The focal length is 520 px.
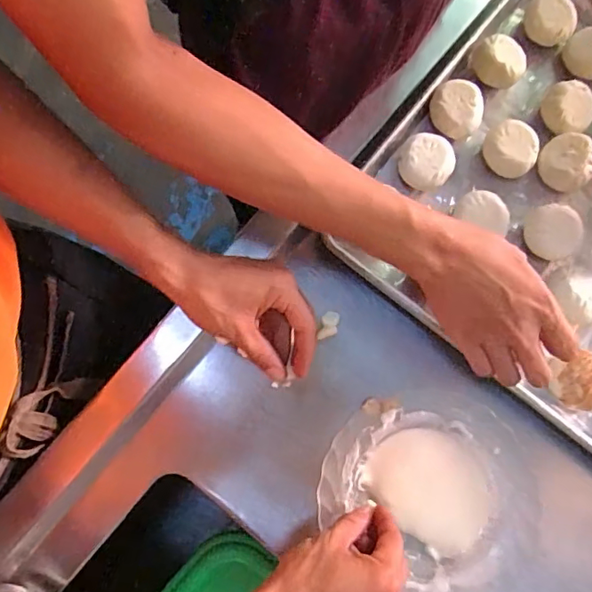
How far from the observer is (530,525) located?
0.454 m

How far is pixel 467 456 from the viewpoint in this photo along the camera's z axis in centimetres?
47.1

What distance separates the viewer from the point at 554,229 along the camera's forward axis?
0.512m

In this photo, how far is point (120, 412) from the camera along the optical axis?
47.6cm

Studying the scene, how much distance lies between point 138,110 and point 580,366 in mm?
421

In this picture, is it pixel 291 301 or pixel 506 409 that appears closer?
pixel 291 301

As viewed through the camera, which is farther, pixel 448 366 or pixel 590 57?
pixel 590 57

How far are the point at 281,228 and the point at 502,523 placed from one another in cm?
33.1

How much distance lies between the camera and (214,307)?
0.384m

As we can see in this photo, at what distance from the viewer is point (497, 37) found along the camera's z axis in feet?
1.768

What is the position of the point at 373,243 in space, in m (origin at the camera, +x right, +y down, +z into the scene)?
(0.056, -0.038, 0.376)

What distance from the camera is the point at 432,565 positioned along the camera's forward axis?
459mm

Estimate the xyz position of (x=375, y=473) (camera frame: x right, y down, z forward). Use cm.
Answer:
(7.2, 16.1, 47.4)

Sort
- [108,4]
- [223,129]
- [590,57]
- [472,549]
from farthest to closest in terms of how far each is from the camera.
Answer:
[590,57]
[472,549]
[223,129]
[108,4]

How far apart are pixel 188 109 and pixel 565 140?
401mm

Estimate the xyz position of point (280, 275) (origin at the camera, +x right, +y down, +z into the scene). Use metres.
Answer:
(-0.012, -0.016, 0.389)

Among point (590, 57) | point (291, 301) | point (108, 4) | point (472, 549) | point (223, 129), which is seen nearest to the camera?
point (108, 4)

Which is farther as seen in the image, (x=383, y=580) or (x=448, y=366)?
(x=448, y=366)

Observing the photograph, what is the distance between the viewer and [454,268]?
1.245 feet

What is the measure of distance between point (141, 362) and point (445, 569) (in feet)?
1.064

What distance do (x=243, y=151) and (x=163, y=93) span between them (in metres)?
0.060

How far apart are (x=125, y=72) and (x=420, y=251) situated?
223 millimetres

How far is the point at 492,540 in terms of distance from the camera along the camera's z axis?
454mm
